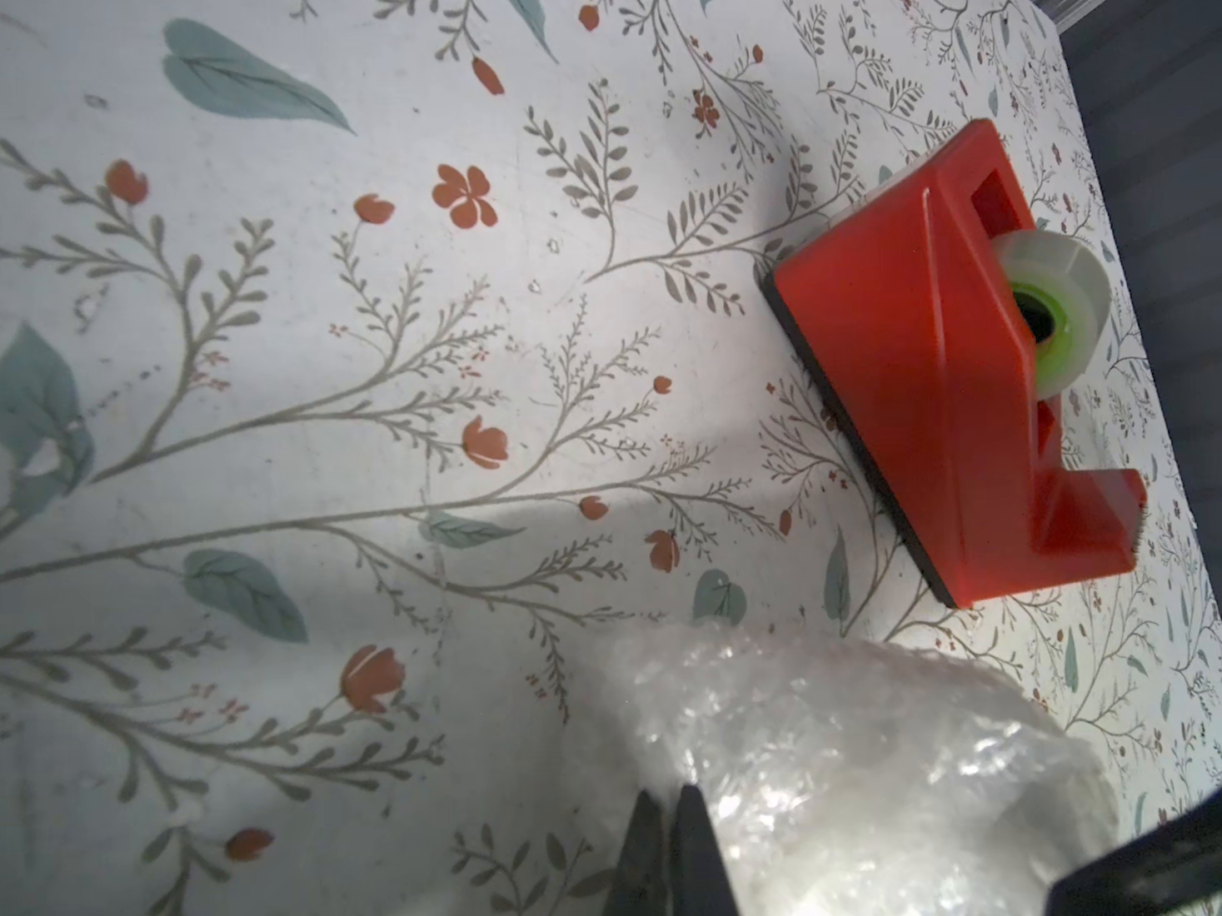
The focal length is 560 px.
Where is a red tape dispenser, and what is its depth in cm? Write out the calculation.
Pixel: (932, 372)
Edge pixels: (883, 189), (1102, 578)
Size in the image = √((1102 - 883)² + (578 - 189)²) = 446 px
Physical size ≈ 14.6 cm
Depth = focal length · physical size / size in the image = 560 · 14.6 / 446 = 18.3 cm
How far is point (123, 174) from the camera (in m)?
0.103
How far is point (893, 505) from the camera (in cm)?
23.1
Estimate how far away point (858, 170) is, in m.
0.261
